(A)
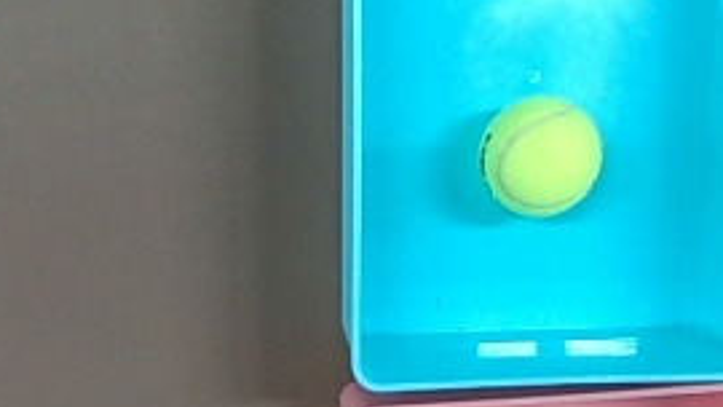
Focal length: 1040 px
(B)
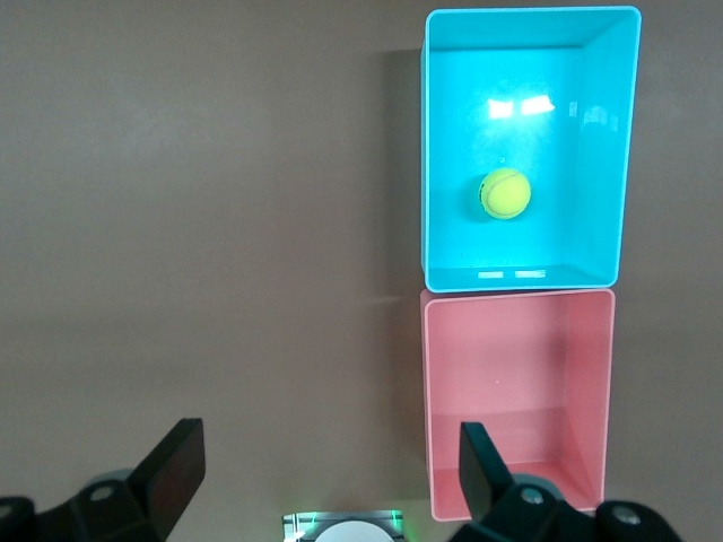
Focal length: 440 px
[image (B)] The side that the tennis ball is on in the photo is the right.
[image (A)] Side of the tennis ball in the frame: right.
